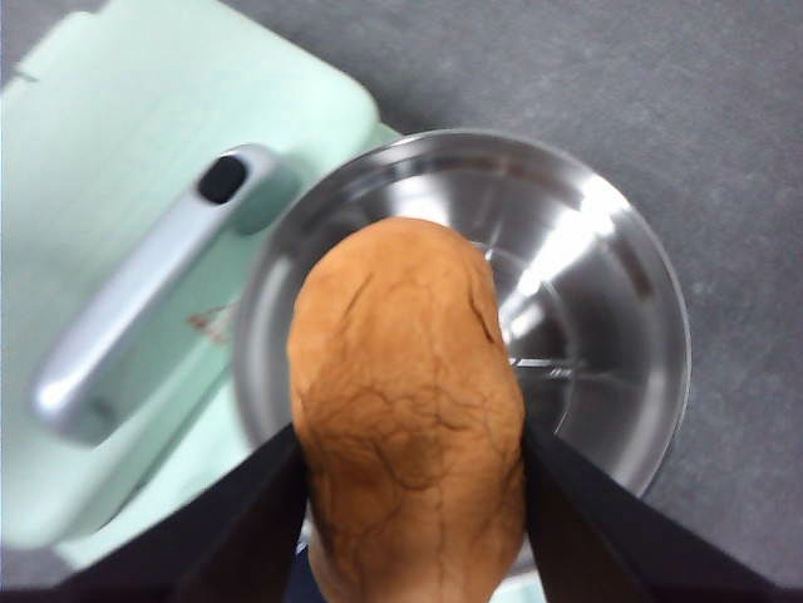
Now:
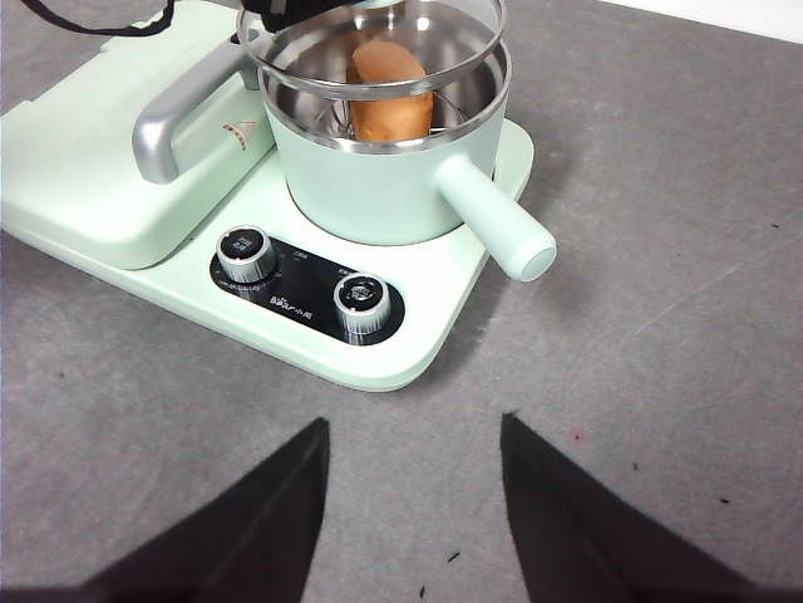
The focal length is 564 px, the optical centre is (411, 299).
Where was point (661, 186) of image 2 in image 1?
out of view
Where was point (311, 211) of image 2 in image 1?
hidden
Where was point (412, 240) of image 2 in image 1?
hidden
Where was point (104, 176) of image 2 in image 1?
[5, 413]
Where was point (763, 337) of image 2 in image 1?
out of view
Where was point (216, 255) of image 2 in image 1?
hidden
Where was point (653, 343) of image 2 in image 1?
out of view
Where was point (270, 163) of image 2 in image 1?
hidden
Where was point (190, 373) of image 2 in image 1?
out of view
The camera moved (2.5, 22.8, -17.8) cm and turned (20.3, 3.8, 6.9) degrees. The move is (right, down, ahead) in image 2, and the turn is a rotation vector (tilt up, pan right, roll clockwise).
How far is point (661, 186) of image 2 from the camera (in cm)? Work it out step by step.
Match in image 1: out of view, so can't triangulate
Depth by eye ≈ 49.0 cm
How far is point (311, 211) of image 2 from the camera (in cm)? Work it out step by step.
Match in image 1: hidden, so can't triangulate
Depth by eye ≈ 38.1 cm
